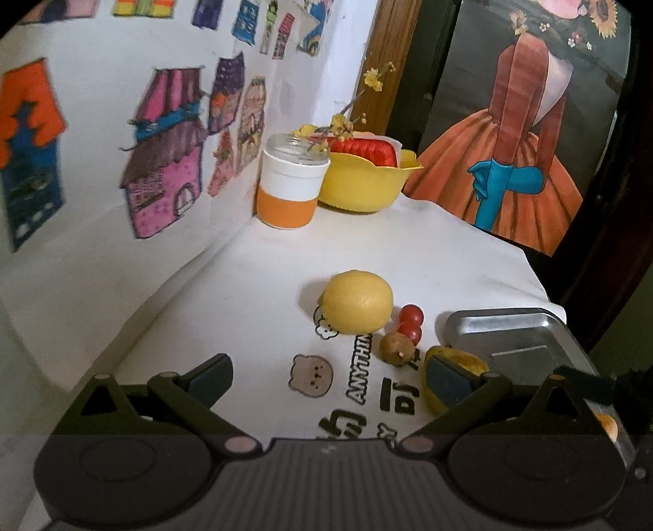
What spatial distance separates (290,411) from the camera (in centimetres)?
19.3

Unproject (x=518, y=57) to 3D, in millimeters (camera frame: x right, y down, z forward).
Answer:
(514, -612, 521)

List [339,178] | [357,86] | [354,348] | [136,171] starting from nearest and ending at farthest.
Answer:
1. [136,171]
2. [354,348]
3. [339,178]
4. [357,86]

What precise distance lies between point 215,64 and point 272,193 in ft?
0.651

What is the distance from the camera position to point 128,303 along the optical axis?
0.538 ft

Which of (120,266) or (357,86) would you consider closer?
(120,266)

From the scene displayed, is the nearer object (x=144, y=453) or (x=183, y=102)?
(x=144, y=453)

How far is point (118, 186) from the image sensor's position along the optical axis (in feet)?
0.442

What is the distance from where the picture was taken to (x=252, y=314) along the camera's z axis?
0.256 metres

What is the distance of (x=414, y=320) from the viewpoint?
27.5cm

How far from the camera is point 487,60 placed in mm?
553

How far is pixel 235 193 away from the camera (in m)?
0.297

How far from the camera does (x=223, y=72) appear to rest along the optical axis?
0.171 m

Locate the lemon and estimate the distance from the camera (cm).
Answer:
[357, 302], 23.6 cm

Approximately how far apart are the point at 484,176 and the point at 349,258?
0.637 meters

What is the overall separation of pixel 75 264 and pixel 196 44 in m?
0.149

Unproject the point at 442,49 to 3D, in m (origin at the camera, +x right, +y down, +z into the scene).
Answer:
(0.293, -0.606, 0.565)

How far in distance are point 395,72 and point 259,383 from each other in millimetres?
571
